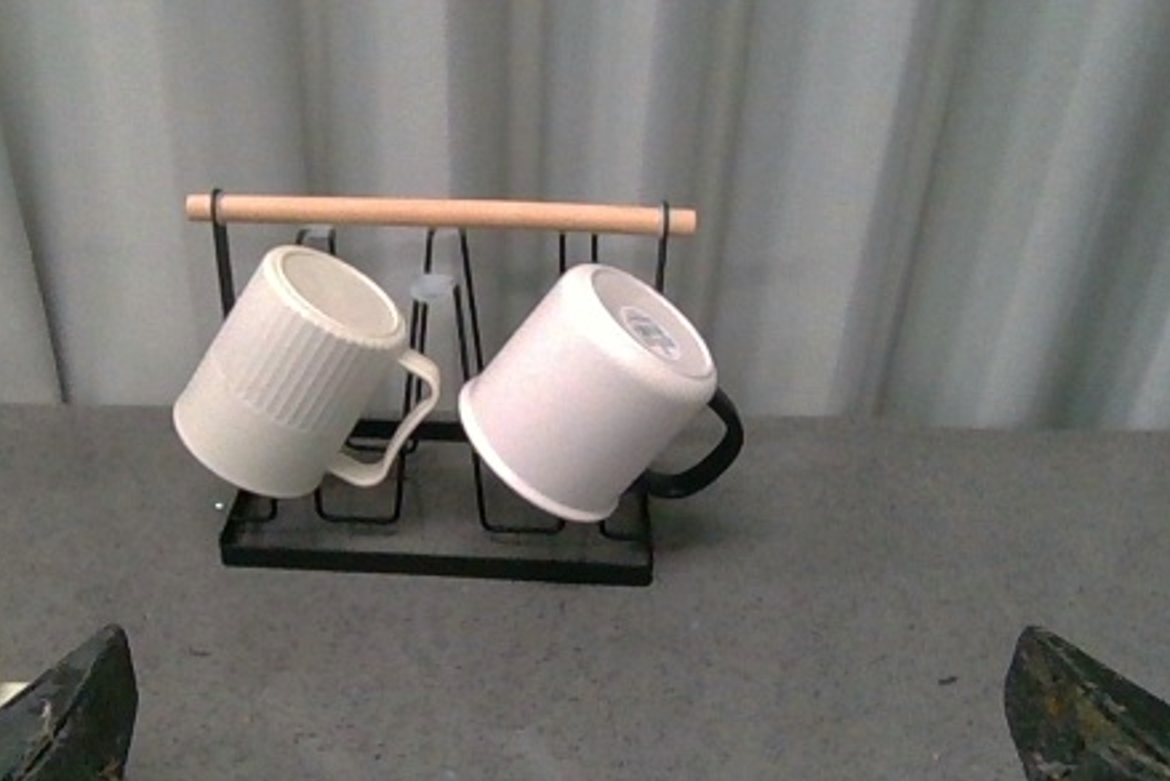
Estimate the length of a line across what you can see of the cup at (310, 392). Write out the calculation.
Physical size ≈ 11.4 cm
Edges: (251, 489), (377, 285)
Size in pixels = √((377 − 251)² + (489 − 285)²) = 240 px
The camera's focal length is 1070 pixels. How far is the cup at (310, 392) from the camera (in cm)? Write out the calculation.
Depth = focal length × physical size / size in pixels = 1070 × 11.4 / 240 = 50.8 cm
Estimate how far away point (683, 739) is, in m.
0.454
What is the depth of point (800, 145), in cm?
63.0
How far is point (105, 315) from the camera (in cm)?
68.9
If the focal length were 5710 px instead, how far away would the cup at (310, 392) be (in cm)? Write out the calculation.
Depth = focal length × physical size / size in pixels = 5710 × 11.4 / 240 = 271.2 cm
